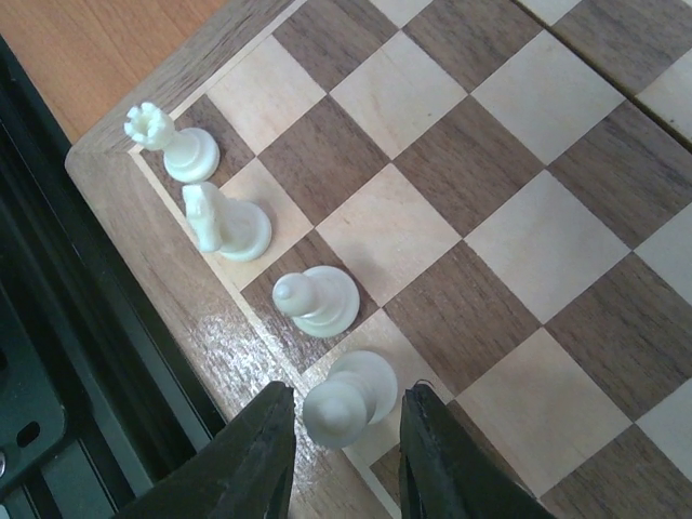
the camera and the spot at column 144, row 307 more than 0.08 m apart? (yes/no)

Yes.

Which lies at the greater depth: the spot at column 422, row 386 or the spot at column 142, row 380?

spot at column 142, row 380

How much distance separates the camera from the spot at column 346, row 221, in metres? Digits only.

0.124

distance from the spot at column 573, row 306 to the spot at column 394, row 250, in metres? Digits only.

0.049

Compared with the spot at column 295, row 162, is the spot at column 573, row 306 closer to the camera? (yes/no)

Yes.

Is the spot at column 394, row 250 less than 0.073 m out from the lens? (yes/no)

No.

